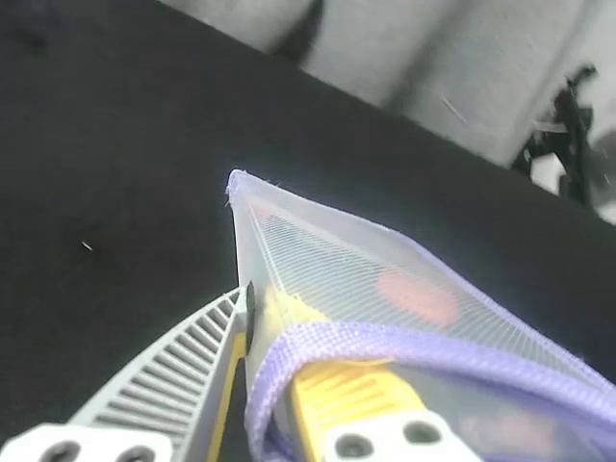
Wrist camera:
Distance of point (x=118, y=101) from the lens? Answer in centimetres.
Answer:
about 37.2 centimetres
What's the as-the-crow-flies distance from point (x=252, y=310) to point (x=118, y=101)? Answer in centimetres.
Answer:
about 30.2 centimetres
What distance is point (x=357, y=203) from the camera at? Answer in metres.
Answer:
about 0.377 metres
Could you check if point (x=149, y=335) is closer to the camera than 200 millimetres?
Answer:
no
